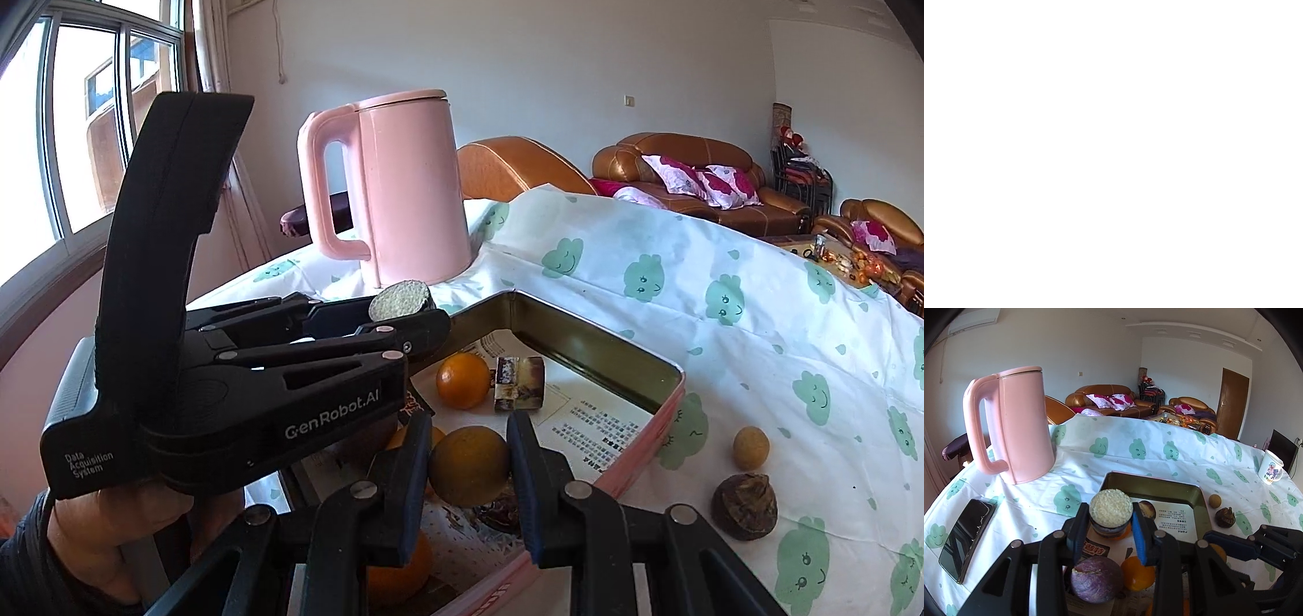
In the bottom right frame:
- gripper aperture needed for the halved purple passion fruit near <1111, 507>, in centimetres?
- Approx. 3.2 cm.
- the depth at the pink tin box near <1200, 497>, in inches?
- Approx. 7.2 in.
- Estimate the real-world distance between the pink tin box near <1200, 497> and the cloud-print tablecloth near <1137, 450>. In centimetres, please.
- Approx. 21.0 cm.
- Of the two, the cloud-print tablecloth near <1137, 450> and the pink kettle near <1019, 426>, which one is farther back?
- The cloud-print tablecloth.
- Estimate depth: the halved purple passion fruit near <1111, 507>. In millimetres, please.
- Approx. 105 mm.
